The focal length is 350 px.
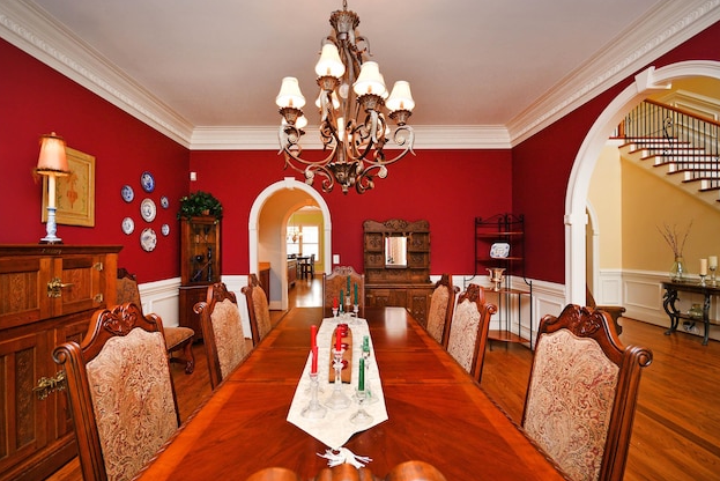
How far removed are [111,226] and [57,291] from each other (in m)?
1.50

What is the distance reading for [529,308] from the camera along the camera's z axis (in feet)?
14.5

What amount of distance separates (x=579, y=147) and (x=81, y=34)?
4.50 metres

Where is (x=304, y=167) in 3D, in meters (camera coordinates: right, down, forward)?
(-0.82, -1.08, 5.16)

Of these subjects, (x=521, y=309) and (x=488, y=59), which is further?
(x=521, y=309)

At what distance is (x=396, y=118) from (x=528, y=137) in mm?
3121

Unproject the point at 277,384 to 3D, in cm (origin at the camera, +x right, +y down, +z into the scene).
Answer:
(-36, 63, 153)

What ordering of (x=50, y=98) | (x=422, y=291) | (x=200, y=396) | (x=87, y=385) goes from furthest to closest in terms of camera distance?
(x=422, y=291) → (x=200, y=396) → (x=50, y=98) → (x=87, y=385)

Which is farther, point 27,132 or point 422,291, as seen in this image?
point 422,291

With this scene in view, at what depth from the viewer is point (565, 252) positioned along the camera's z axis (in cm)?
371

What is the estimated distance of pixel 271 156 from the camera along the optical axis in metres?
4.96

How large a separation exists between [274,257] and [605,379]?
6993mm

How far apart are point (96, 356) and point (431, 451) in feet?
3.60

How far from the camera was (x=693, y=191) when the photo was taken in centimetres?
520

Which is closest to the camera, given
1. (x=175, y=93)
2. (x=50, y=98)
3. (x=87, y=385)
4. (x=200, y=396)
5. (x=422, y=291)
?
(x=87, y=385)

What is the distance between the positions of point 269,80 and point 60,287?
8.15 feet

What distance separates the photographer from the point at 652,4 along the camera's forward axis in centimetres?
243

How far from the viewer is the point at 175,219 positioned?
4569 millimetres

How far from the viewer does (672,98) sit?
6587 millimetres

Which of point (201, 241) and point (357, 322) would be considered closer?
point (357, 322)

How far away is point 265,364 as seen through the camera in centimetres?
179

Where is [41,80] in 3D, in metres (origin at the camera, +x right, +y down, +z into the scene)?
(-2.35, -1.18, 2.57)

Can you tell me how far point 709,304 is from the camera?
4705 mm
